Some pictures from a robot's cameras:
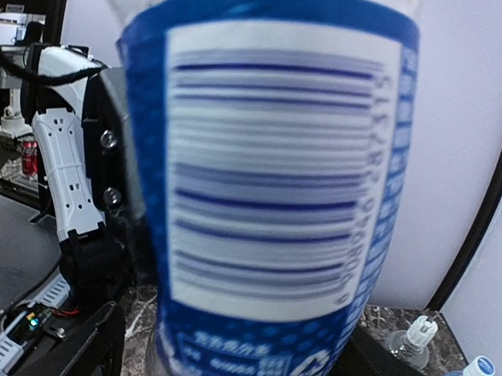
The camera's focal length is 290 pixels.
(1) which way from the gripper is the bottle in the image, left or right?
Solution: right
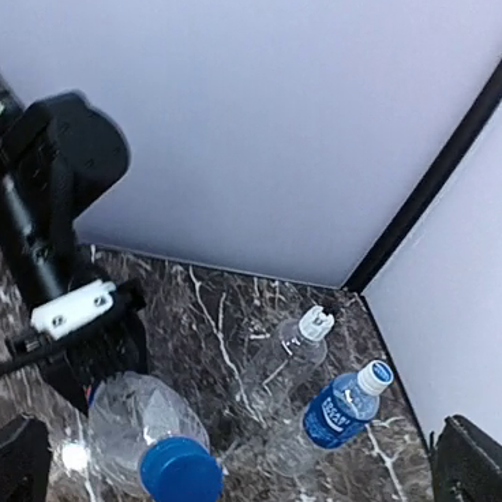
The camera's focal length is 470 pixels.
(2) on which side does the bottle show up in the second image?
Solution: left
